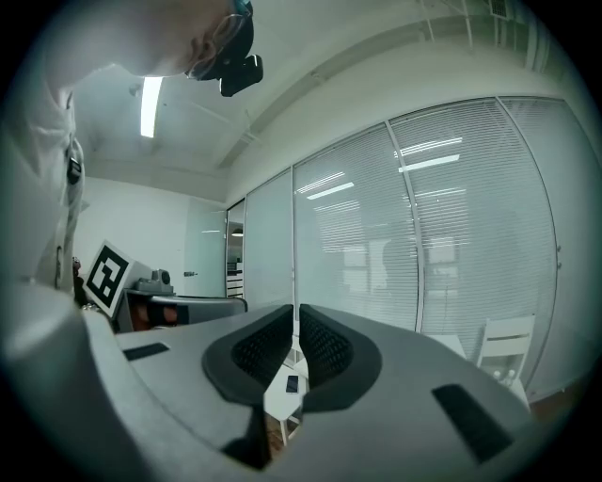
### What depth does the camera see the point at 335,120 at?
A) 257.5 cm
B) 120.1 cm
B

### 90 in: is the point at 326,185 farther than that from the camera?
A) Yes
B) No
B

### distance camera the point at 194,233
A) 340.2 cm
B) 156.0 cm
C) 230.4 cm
C

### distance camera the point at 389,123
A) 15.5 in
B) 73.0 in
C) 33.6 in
C

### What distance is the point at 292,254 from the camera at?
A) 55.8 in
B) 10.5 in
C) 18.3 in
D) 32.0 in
A

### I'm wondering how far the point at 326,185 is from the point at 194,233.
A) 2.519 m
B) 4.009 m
A

